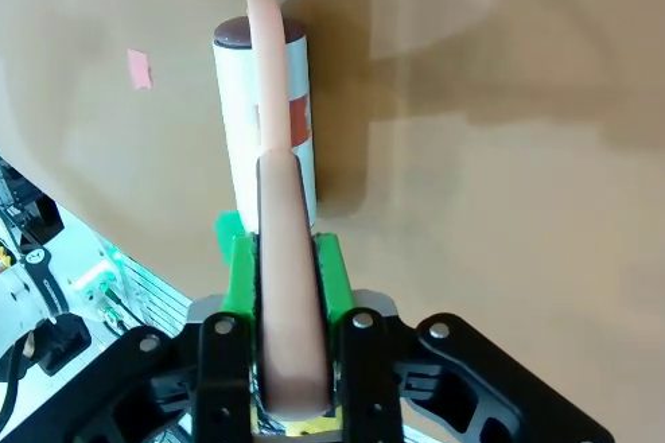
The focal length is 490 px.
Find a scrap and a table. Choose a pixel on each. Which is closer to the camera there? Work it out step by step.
Scrap: at (140, 67), depth ≈ 33.4 cm
Table: at (509, 92), depth ≈ 17.1 cm
Comparison: 17.1 < 33.4
Closer: table
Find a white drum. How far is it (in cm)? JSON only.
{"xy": [238, 116], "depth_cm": 21.4}
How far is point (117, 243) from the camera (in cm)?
51.9
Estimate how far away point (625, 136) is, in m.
0.147
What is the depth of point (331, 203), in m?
0.260
